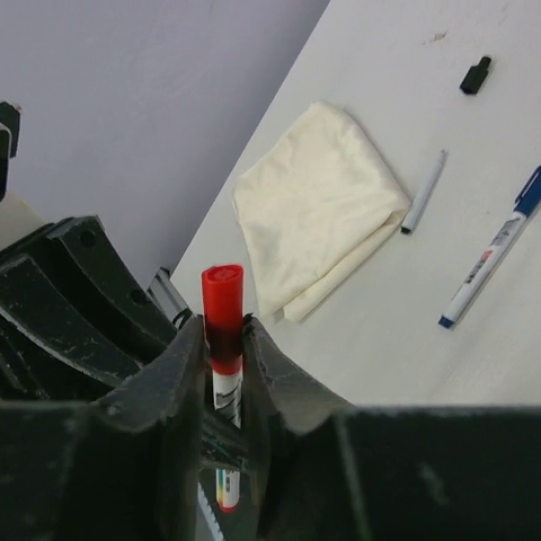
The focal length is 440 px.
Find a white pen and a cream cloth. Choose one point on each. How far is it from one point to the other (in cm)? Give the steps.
White pen: at (410, 222), depth ~ 39.3 cm
Cream cloth: at (320, 202), depth ~ 49.2 cm
Difference across the image ~ 6.9 cm
Depth difference = 49.2 - 39.3 = 9.9 cm
Total distance = sqrt(difference across the image**2 + depth difference**2) = sqrt(6.9**2 + 9.9**2) = 12.1 cm
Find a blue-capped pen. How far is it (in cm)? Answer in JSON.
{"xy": [540, 183], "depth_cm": 31.4}
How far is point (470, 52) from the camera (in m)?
0.419
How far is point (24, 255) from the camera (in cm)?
16.2
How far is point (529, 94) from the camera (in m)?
0.356
